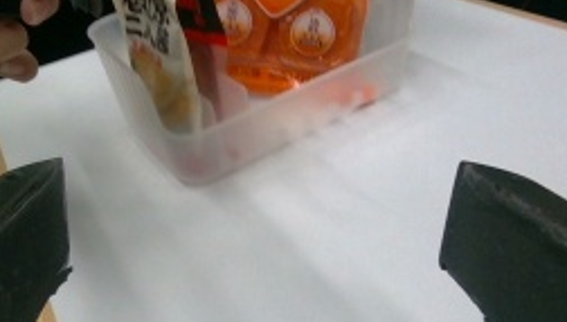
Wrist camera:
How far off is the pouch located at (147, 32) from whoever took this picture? Around 31.1 cm
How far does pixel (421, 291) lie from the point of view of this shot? Around 27.5 cm
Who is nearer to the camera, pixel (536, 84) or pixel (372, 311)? Pixel (372, 311)
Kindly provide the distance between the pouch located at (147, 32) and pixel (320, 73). Around 16.1 cm
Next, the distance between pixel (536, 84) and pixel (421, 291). Around 23.8 cm
